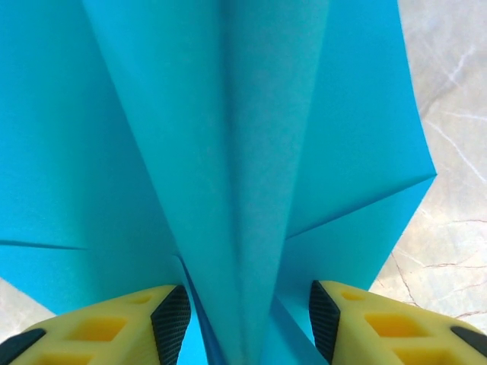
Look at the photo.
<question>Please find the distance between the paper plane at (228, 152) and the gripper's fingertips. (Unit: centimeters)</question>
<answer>4.8</answer>
